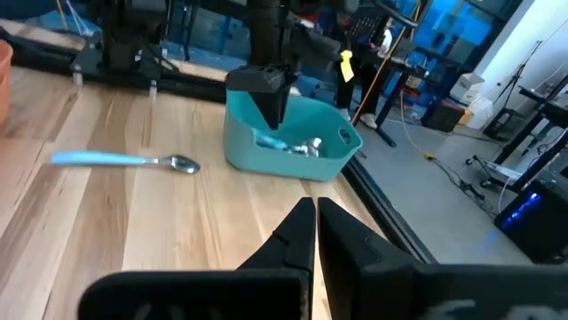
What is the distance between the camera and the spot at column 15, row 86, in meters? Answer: Close to 0.389 m.
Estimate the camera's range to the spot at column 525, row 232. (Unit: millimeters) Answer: About 2277 mm.
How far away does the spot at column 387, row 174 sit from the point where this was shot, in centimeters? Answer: Maybe 253.2 cm.
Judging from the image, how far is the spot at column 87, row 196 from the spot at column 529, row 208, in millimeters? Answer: Just about 2934 mm.
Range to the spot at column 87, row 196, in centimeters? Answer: Roughly 28.8 cm from the viewpoint.
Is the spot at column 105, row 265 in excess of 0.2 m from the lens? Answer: Yep.
